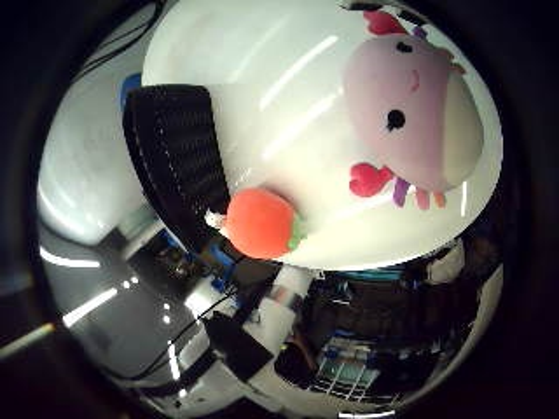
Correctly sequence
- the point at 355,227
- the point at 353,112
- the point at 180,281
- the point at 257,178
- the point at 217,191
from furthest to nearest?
the point at 180,281
the point at 217,191
the point at 257,178
the point at 355,227
the point at 353,112

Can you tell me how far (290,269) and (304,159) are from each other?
0.295 m

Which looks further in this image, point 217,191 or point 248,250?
point 217,191

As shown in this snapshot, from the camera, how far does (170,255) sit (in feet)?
15.662

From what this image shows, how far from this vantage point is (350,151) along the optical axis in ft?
0.435

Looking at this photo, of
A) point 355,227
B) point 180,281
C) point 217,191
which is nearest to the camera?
point 355,227

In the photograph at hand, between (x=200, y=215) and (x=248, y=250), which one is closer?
(x=248, y=250)

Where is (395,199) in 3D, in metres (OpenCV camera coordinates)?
(0.105, -0.006, 0.092)

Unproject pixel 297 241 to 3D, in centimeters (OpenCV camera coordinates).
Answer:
(3.1, 5.2, 19.3)

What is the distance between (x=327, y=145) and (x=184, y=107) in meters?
0.218

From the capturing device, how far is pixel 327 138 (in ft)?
0.452

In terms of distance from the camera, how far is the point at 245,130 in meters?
0.185

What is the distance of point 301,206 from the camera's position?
0.216 metres

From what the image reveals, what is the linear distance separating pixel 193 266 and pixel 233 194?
7231mm

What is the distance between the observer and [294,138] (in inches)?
6.22

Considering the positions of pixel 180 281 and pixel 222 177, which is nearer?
pixel 222 177

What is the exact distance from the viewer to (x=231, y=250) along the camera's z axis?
8.943 ft

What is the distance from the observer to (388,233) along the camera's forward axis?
0.157 m

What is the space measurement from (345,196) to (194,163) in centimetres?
24.4

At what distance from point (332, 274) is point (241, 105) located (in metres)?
0.506

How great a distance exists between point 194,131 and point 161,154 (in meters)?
0.069

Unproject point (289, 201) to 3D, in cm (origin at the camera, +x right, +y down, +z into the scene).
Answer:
(2.0, -0.9, 22.4)

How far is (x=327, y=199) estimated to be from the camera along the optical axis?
0.184m
